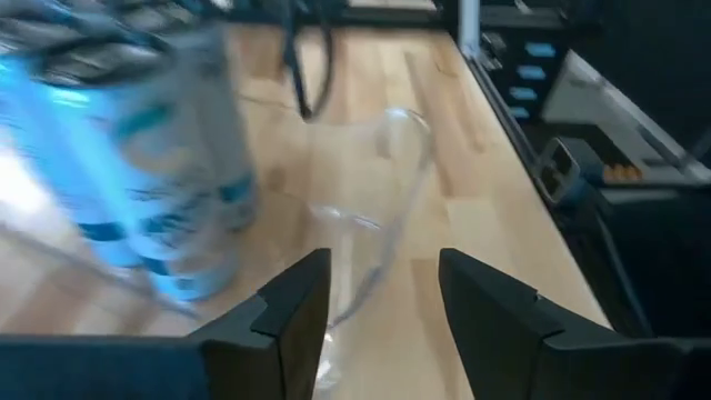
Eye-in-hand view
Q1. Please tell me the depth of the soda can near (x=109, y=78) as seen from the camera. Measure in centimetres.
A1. 14.5 centimetres

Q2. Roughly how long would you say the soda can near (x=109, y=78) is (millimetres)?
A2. 161 millimetres

